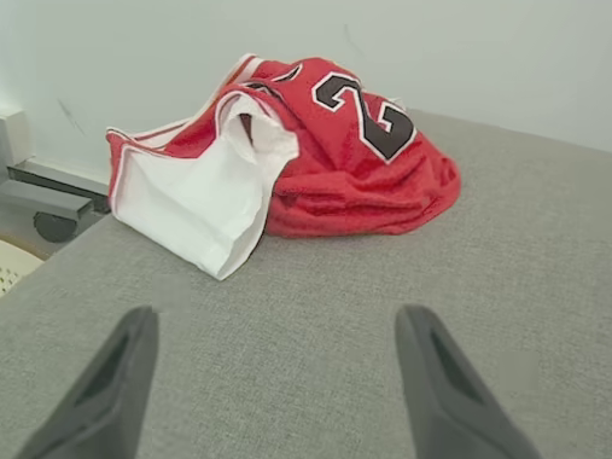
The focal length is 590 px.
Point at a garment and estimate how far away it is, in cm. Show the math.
Location: (302, 158)
Opposite edges: (109, 199), (411, 121)
Size in pixels = sqrt((411 - 109)^2 + (199 - 121)^2) = 312 px
True size ≈ 21.3 cm
Distance = focal length * true size / size in pixels = 590 * 21.3 / 312 = 40.3 cm
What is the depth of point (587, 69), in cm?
62.2
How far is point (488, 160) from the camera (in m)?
0.46
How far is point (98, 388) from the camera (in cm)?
8.7
